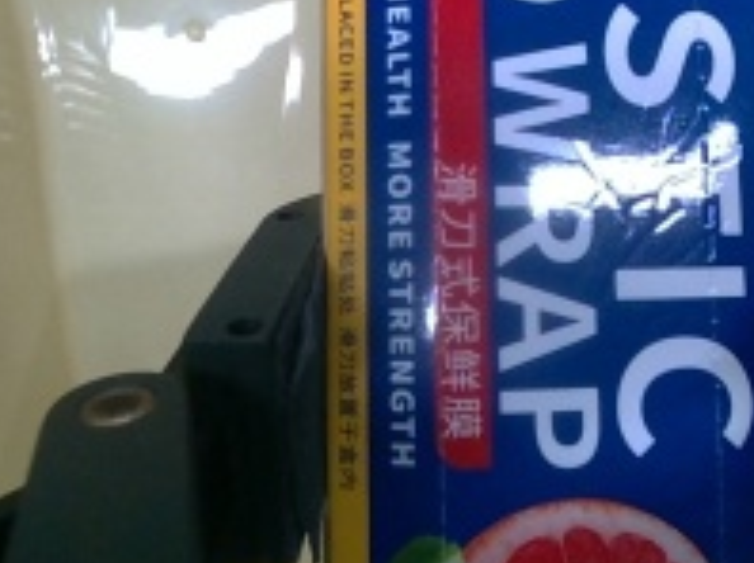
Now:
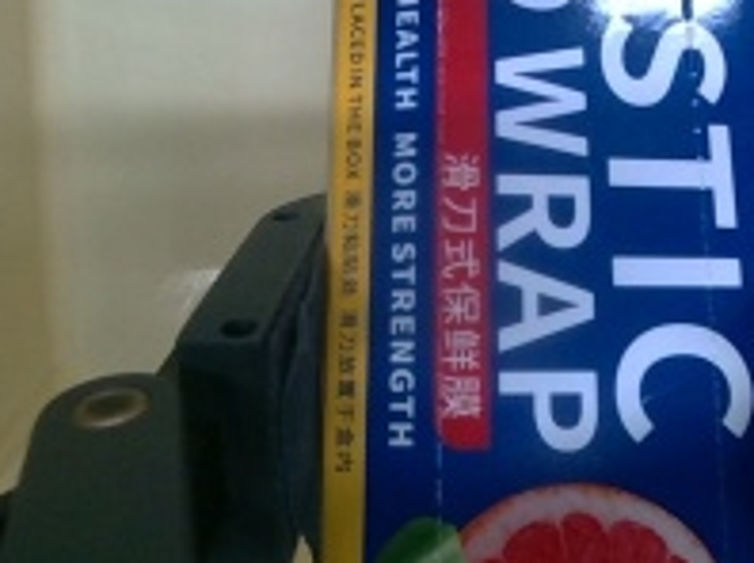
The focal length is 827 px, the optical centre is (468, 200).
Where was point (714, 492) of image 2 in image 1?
moved
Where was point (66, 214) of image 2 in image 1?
[79, 337]
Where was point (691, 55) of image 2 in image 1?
moved
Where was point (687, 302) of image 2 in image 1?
moved
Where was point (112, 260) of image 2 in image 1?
[113, 364]
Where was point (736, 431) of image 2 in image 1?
moved
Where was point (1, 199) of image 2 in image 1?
[36, 330]
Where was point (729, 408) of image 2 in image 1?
moved
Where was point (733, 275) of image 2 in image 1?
moved
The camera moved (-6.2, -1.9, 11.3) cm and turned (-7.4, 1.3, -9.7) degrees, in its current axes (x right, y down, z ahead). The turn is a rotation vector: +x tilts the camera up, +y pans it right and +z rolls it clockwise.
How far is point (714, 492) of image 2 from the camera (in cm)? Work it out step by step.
Same point in image 1: it moved, so can't triangulate
Estimated depth ≈ 8.2 cm
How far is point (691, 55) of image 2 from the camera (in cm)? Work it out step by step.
Same point in image 1: it moved, so can't triangulate
Estimated depth ≈ 9.2 cm
